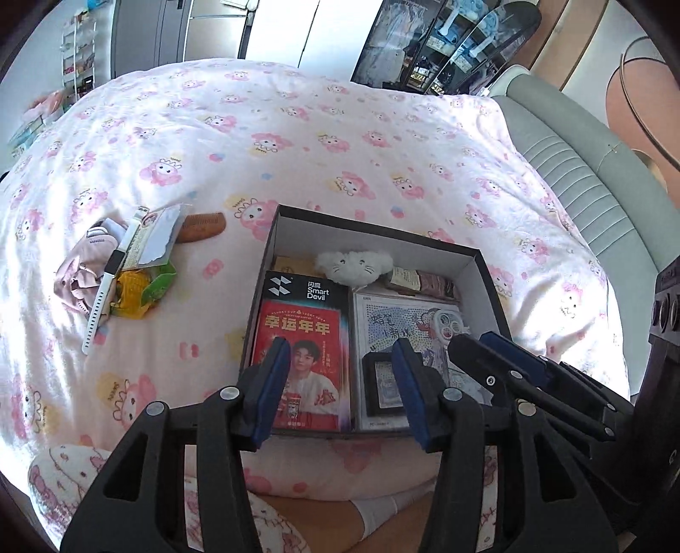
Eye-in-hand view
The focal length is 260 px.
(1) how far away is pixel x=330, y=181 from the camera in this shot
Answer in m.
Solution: 0.487
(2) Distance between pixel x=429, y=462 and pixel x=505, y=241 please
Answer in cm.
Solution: 50.0
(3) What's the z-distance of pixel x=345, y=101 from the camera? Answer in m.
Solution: 0.771
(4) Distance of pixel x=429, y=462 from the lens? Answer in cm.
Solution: 25.4
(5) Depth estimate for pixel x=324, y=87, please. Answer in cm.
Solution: 78.8
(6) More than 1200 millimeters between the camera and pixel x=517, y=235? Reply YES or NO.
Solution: NO
